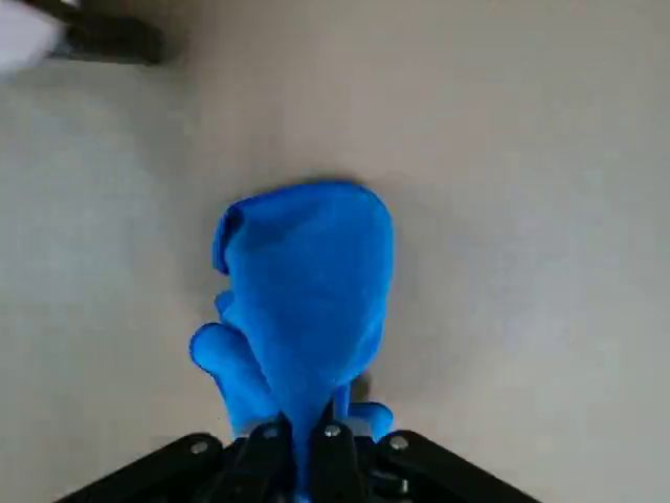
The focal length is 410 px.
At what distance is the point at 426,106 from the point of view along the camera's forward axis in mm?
231

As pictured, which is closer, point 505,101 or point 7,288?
point 505,101

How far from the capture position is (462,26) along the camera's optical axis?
220 millimetres

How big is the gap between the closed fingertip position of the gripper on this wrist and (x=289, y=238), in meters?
0.070

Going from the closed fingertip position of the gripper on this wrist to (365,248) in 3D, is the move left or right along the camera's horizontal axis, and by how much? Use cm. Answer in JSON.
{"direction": "right", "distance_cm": 2.2}

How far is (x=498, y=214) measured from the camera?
0.792 feet

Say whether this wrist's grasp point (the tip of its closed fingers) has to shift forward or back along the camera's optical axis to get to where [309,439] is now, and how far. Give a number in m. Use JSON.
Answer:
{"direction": "back", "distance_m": 0.045}

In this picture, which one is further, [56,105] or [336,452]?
[56,105]

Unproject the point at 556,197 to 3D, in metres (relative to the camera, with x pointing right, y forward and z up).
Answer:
(0.129, 0.237, 0.033)

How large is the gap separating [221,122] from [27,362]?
0.221 m

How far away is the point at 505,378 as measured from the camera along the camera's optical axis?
0.870 feet

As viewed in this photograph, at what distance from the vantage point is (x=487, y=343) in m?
0.260

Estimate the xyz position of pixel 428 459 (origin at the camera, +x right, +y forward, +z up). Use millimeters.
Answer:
(22, 96, -49)

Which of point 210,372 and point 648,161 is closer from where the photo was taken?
point 210,372

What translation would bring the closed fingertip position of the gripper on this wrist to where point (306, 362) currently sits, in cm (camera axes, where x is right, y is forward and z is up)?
(-0.2, -1.2, 1.6)

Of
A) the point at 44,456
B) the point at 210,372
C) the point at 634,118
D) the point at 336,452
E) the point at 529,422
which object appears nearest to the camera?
the point at 336,452

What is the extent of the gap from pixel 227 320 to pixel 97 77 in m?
0.166

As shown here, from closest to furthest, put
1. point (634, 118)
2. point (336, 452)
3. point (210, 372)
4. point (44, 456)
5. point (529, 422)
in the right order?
point (336, 452) < point (210, 372) < point (634, 118) < point (529, 422) < point (44, 456)

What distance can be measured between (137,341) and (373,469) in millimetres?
227

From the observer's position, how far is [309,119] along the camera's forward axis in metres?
0.236

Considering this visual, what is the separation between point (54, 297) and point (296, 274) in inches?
7.96

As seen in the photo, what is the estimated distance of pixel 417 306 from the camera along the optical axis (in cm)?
25.8

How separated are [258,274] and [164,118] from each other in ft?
0.434

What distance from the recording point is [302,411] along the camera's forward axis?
12.4 cm

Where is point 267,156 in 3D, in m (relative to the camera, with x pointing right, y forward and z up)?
(-0.041, 0.243, 0.058)

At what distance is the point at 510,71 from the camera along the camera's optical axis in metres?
0.223

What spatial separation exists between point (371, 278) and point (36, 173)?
8.91 inches
